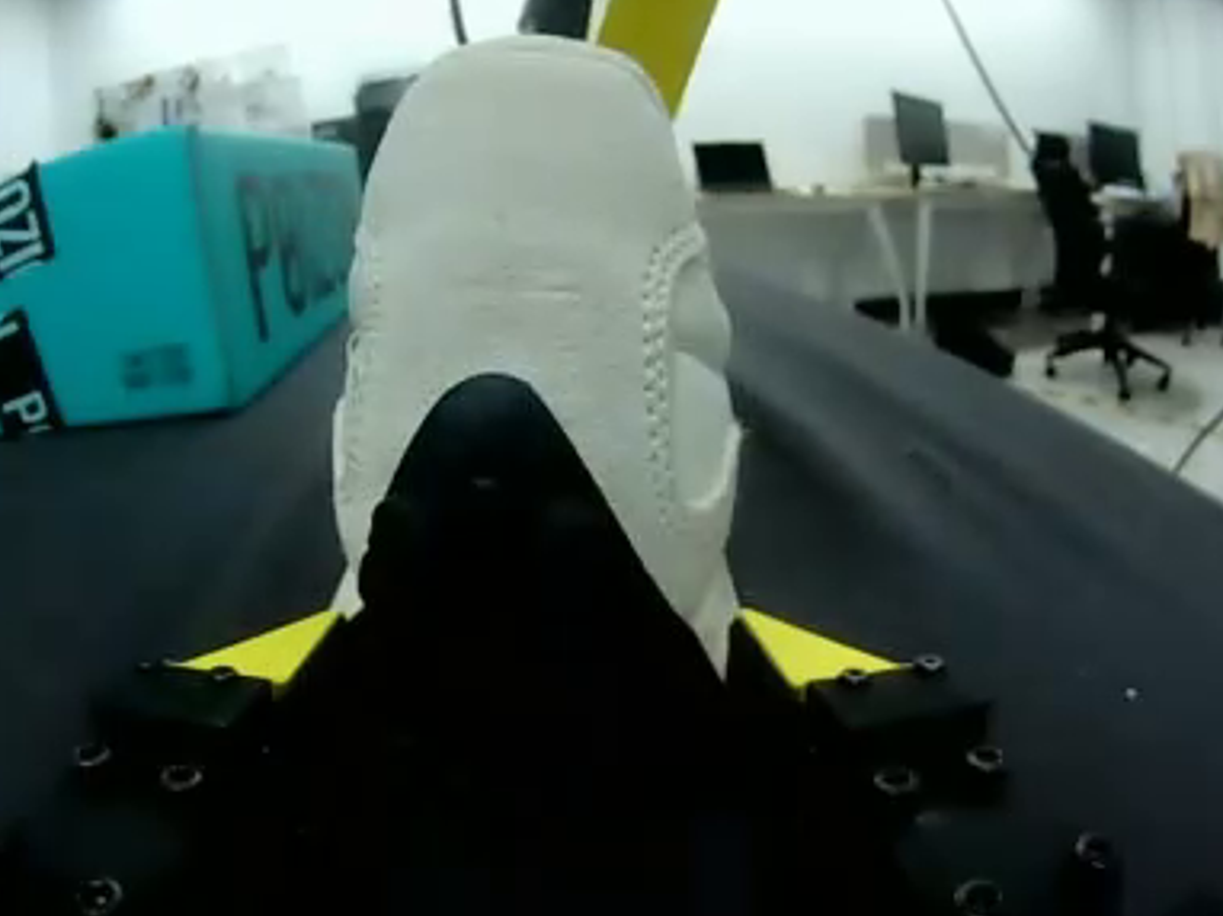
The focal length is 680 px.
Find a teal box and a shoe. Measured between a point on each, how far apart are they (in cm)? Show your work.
Teal box: pixel (139, 277), depth ≈ 31.3 cm
Shoe: pixel (529, 241), depth ≈ 9.3 cm
Offset across the image ≈ 21.6 cm
Depth offset = 31.3 − 9.3 = 22.0 cm
Distance = √(offset across the image² + depth offset²) = √(21.6² + 22.0²) = 30.8 cm
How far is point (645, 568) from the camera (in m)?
0.087
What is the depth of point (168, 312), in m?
0.321
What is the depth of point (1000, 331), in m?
2.942
